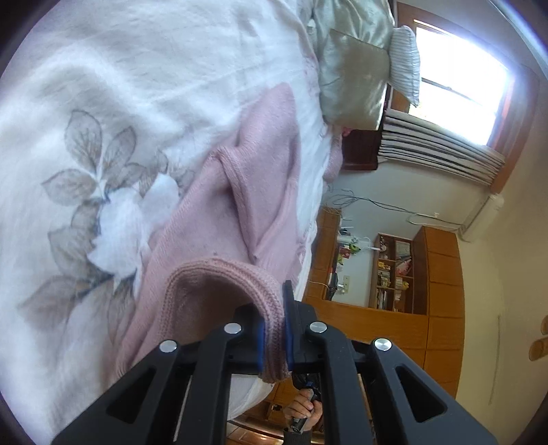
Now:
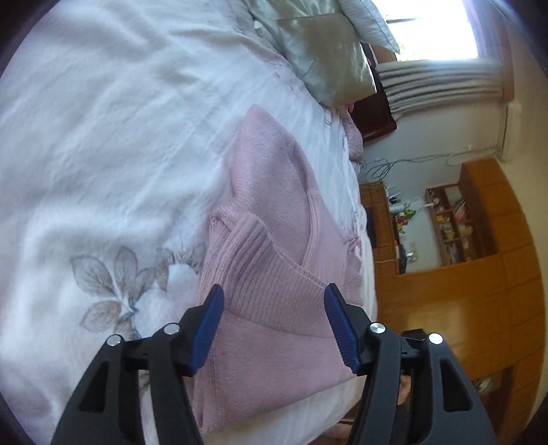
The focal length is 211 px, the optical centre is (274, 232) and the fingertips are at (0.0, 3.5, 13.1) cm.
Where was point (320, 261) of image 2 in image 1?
[275, 246]
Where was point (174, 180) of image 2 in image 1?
[202, 99]
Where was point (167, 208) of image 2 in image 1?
[185, 119]
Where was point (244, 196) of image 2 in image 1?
[250, 147]
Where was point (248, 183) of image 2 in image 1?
[257, 139]
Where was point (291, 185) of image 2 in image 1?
[280, 164]
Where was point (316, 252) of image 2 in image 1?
[276, 236]
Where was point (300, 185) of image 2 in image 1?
[285, 169]
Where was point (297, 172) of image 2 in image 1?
[289, 157]
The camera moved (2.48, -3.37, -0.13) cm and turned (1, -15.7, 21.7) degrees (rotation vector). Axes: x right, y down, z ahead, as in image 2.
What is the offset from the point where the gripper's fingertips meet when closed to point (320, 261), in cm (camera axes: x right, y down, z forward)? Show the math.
Same point in image 1: (275, 246)
Lens distortion: small
Without the rotation = (275, 246) rotated by (-1, 15.7, -21.7) degrees = (339, 238)
Shift in y = 238 − 261 = -23 px
Pixels from centre = 238 − 232 = 6 px
Depth = (focal length × move down − pixels from centre × move ahead) ÷ shift = (211 × (-3.37) − 6 × (-0.13)) ÷ (-23) = (-711.07 − (-0.78)) ÷ (-23) = -710.29 ÷ (-23) = 30.9 cm
Right of the camera ≈ 6.8 cm
Down from the camera ≈ 4.4 cm
From the fingertips = (right, down, depth) − fingertips = (6.8, 4.4, 30.9) − (0.0, 3.5, 13.1) = (6.8, 0.9, 17.8) cm
Would closing now pinch that exact spot? no
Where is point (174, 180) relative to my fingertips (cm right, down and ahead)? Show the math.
Same point in image 1: (202, 99)
Lens distortion: too large to triangulate
Depth by eye ≈ 13.6 cm
Right of the camera ≈ -7.2 cm
Down from the camera ≈ -3.8 cm
From the fingertips = (right, down, depth) − fingertips = (-7.2, -3.8, 13.6) − (0.0, 3.5, 13.1) = (-7.2, -7.3, 0.5) cm
Would closing now pinch that exact spot? no
